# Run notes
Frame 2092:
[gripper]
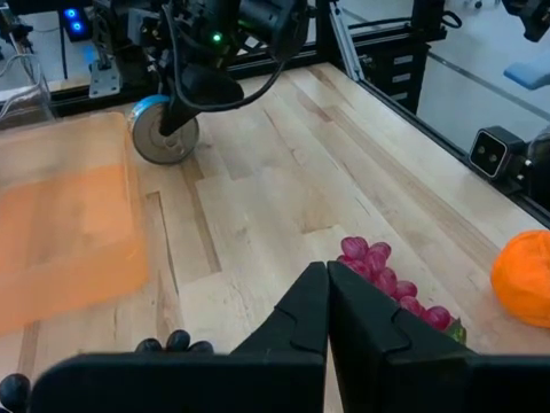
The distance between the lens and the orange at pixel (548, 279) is 25.7 cm.
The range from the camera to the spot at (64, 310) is 33.3 cm.
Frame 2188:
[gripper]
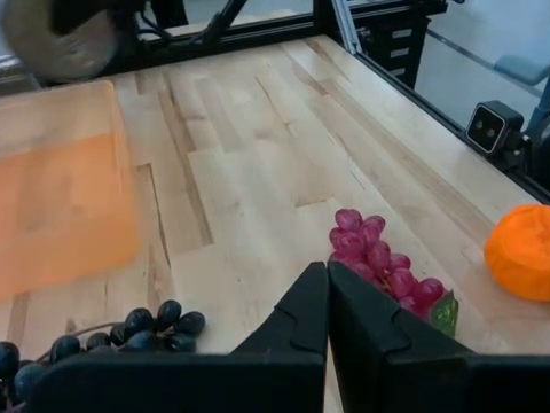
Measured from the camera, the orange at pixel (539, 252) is 25.7 cm away.
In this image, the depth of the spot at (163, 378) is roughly 3.6 cm.
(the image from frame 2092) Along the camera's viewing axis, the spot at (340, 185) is 44.1 cm out.
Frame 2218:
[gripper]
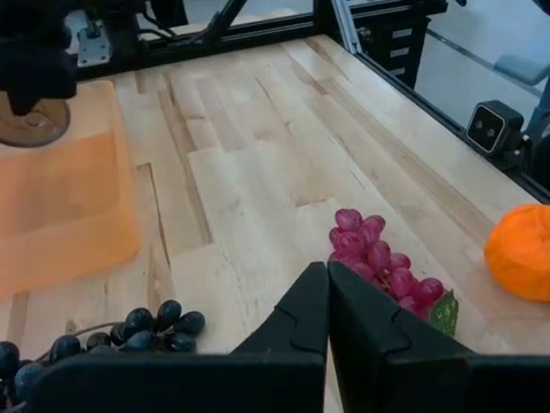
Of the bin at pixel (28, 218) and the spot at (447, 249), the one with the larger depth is the bin at pixel (28, 218).
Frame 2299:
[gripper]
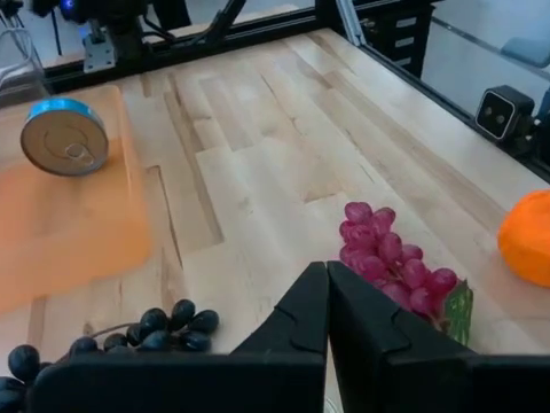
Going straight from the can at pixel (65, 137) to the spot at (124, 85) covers 23.8 cm.
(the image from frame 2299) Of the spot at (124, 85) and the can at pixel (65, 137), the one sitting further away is the spot at (124, 85).
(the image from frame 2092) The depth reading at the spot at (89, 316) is 33.4 cm.
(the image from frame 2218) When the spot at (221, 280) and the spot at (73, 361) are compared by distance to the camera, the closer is the spot at (73, 361).
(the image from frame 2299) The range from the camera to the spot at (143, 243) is 34.2 cm.
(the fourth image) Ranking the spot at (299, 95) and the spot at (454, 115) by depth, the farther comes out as the spot at (299, 95).
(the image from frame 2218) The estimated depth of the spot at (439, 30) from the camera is 293.0 cm.
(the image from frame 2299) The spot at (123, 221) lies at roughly 31.0 cm from the camera.
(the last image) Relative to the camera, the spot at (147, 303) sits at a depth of 31.7 cm.
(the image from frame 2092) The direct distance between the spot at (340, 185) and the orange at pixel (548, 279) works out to 23.3 cm.
